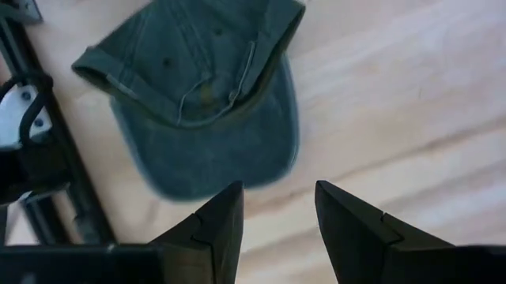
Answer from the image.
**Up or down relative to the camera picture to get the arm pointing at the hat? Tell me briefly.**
Up, as the camera sees it.

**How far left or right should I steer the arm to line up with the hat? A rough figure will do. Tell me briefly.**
From here, 0.08 metres left.

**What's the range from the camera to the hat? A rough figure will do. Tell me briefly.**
About 0.27 metres from the camera.

